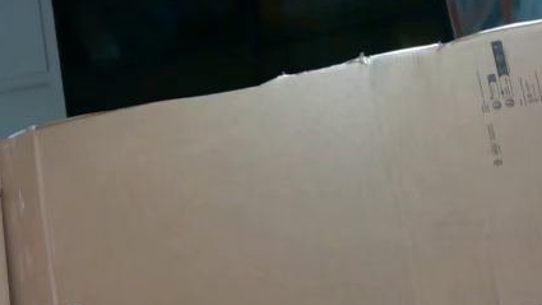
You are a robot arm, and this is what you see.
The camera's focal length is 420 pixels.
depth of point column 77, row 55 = 272.8 cm.
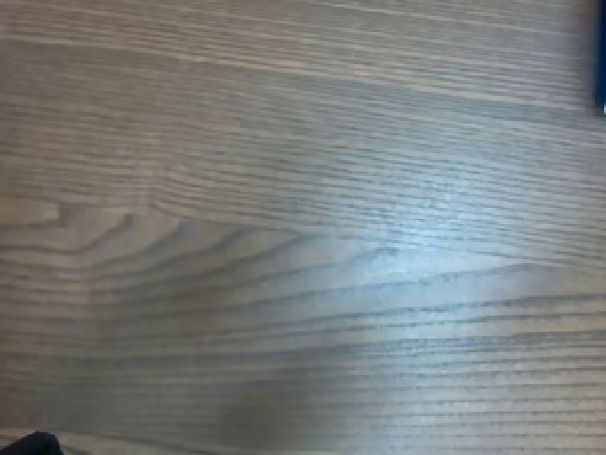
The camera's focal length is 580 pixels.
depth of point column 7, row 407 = 32.1 cm.
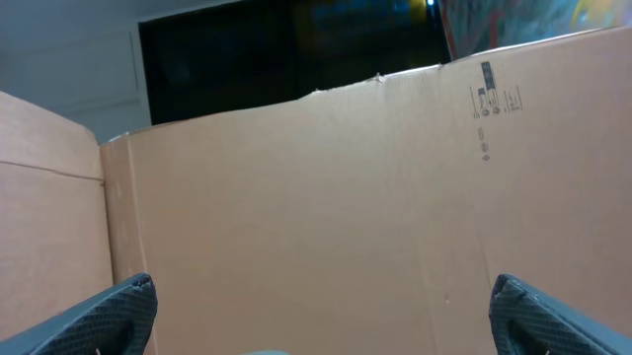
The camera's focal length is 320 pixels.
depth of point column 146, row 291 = 9.1 cm.
